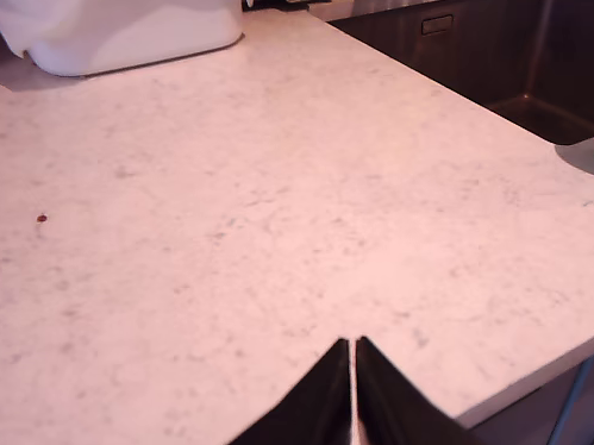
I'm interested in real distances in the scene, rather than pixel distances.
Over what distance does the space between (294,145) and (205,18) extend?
202 mm

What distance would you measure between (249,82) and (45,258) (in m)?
0.252

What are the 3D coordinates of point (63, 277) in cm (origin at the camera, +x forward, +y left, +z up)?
(28.9, 12.0, -2.9)

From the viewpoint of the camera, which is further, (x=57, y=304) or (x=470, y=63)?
(x=470, y=63)

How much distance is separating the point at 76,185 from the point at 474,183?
257 mm

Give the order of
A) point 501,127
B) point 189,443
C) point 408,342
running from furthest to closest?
1. point 501,127
2. point 408,342
3. point 189,443

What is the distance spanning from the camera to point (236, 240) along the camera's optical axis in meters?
0.308

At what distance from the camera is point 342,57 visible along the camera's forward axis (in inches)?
20.83

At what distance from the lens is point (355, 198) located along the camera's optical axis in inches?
13.33

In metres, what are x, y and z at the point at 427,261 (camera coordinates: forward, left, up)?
(0.289, -0.071, -0.021)

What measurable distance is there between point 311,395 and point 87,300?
0.206 m

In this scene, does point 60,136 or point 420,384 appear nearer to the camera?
point 420,384

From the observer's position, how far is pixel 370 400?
3.87 inches

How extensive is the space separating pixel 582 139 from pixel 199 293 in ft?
2.429

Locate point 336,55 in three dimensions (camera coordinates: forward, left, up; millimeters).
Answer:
(535, -39, 165)

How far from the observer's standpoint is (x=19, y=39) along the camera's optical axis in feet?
1.514

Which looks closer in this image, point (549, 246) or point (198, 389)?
point (198, 389)

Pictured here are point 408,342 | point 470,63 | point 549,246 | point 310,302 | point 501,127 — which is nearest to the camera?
point 408,342

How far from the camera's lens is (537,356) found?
23.5 centimetres

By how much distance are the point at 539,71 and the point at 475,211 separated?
69.1 cm

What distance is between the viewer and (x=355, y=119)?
42.4 cm

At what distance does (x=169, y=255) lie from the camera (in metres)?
0.301

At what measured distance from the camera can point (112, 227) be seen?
0.323 meters
